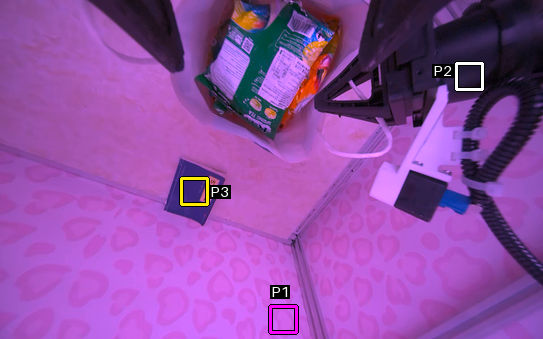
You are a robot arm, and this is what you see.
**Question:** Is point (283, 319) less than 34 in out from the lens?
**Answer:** Yes

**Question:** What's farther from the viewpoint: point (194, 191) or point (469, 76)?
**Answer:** Point (194, 191)

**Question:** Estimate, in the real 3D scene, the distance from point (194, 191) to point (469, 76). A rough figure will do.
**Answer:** 23 in

